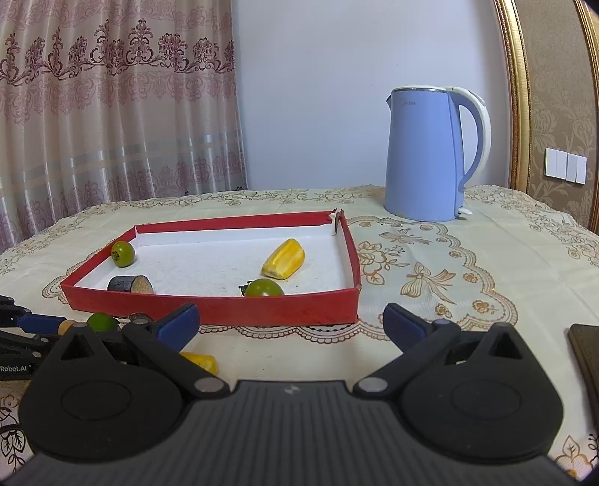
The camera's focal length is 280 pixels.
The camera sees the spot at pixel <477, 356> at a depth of 5.9 centimeters.
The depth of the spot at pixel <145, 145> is 97.5 centimeters.
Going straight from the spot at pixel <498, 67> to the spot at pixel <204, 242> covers 103.9 centimeters.
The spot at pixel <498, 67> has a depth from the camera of 61.5 centimeters.
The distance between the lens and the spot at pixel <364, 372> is 17.0 centimeters.
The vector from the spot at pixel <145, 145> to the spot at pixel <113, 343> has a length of 111.9 centimeters.
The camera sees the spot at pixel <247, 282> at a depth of 29.0 centimeters.
